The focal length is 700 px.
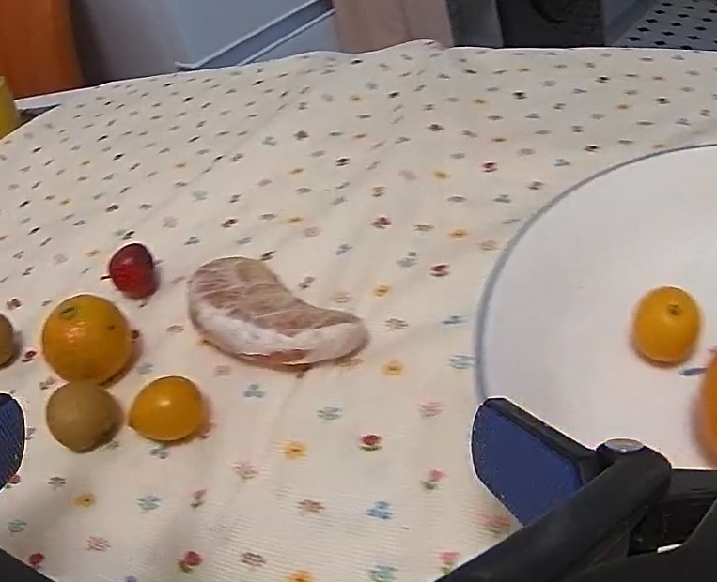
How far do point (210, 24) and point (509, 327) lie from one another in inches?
36.98

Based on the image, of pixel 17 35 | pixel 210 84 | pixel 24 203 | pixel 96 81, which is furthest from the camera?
pixel 96 81

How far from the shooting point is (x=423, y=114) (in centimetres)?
39.2

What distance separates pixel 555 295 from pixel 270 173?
0.675ft

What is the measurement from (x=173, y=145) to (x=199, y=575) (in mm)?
319

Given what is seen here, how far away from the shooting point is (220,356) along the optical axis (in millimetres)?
282

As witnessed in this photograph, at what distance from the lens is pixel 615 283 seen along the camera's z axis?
247 millimetres

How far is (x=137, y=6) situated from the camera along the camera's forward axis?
988 millimetres

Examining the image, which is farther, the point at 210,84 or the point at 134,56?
the point at 134,56

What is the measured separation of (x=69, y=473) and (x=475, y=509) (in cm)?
14.8

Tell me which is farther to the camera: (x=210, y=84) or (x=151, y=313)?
(x=210, y=84)

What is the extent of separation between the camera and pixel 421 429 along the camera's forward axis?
234 millimetres

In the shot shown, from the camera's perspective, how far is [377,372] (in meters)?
0.259

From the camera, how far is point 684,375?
221 millimetres

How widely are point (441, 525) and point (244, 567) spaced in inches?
2.41

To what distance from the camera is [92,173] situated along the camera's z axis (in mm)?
445

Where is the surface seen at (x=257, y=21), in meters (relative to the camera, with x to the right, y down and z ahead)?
(-0.157, -0.441, 1.079)

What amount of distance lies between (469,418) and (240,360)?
96 mm

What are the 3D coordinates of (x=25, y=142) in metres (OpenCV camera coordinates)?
(-0.256, -0.114, 0.491)

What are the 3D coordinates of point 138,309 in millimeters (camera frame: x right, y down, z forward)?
(-103, 9, 318)

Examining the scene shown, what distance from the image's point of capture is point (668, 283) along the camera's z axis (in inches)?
9.73

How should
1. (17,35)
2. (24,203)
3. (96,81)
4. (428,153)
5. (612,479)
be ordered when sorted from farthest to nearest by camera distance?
(96,81) > (17,35) > (24,203) > (428,153) > (612,479)
